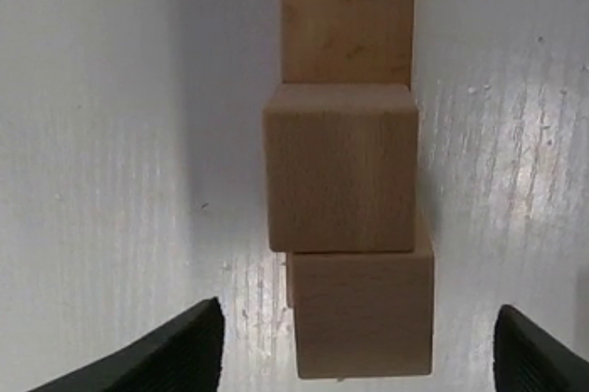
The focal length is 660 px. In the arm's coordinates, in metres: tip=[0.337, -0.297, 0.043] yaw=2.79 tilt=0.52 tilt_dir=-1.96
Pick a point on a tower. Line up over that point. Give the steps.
Tower: at (340, 167)
Spot straight below the gripper: (355, 316)
Gap right in the picture ~ -0.002 m
Gap up in the picture ~ 0.038 m
Picture right, in the arm's axes = (cos(yaw), sin(yaw)) = (cos(2.79), sin(2.79)) = (-0.939, 0.344)
Picture up, in the arm's axes = (-sin(yaw), cos(yaw)) = (-0.344, -0.939)
Move = gap right * picture right + gap up * picture up = -0.002 * (-0.939, 0.344) + 0.038 * (-0.344, -0.939) = (-0.011, -0.036) m
Target = tip + move = (0.337, -0.297) + (-0.011, -0.036) = (0.326, -0.333) m
Distance to move = sqrt((-0.011)**2 + (-0.036)**2) = 0.038 m
Lined up before the move (within 0.02 m)? 0.038 >= 0.02, so no
